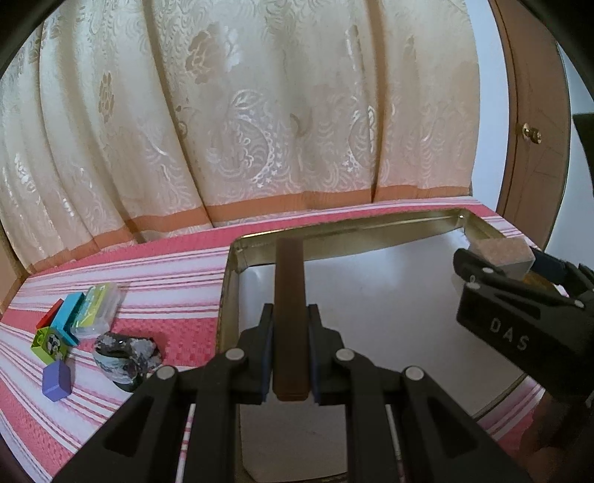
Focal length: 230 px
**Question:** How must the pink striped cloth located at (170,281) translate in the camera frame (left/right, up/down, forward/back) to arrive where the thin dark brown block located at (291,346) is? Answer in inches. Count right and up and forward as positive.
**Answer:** 5.8, -0.3, -6.1

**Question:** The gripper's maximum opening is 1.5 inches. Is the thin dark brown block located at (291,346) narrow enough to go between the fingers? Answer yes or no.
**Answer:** Yes

